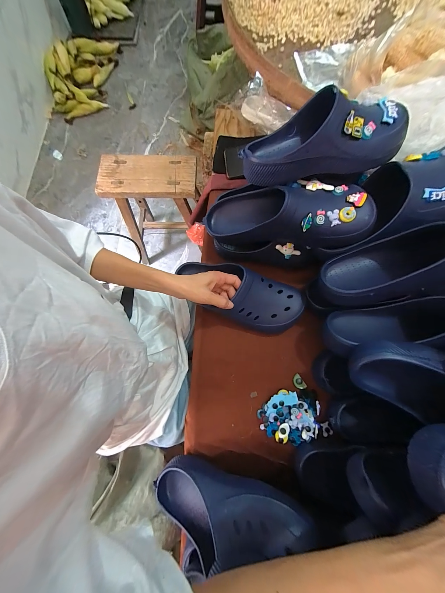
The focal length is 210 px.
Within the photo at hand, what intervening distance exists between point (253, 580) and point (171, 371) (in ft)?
1.140

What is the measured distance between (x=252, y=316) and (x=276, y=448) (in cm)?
26.5

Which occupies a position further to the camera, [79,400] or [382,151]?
[382,151]

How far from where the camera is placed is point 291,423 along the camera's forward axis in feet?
1.338

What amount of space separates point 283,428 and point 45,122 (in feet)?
8.286

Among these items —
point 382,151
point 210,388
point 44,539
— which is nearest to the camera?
point 44,539

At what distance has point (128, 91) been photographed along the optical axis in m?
1.661

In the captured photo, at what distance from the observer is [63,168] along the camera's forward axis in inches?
58.62

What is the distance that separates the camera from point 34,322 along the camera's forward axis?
18.3 cm

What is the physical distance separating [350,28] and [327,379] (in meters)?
1.016

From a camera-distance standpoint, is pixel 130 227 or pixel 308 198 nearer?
pixel 308 198

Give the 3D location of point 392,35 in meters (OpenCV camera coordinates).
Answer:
(0.360, -0.553, 0.436)

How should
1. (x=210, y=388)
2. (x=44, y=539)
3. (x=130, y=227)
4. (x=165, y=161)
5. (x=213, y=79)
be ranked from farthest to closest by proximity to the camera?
(x=213, y=79)
(x=130, y=227)
(x=165, y=161)
(x=210, y=388)
(x=44, y=539)

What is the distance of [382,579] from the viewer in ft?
0.477

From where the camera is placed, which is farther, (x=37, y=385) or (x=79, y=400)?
(x=79, y=400)

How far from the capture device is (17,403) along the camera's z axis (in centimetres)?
15.9

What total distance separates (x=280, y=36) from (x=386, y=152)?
661 mm

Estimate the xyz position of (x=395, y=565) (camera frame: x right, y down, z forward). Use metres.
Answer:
(0.124, 0.193, 0.147)

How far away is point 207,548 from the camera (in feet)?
1.086

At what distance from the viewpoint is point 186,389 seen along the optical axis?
0.518 m

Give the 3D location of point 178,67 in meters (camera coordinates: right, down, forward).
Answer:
(-0.405, -2.086, 1.878)

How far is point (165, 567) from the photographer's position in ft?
0.691

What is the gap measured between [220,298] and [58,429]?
0.262 meters
